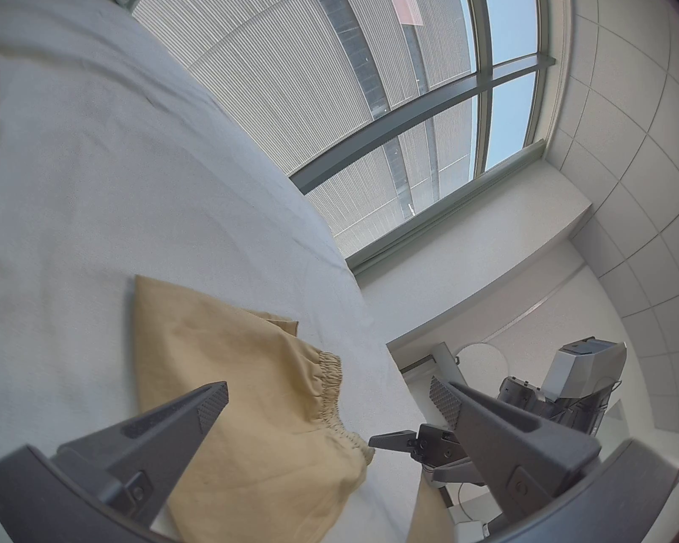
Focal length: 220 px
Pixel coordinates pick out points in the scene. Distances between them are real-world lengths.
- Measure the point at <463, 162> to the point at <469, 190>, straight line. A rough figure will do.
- 0.3 metres
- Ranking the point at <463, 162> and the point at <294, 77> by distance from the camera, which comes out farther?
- the point at <463, 162>
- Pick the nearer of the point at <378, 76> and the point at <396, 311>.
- the point at <378, 76>
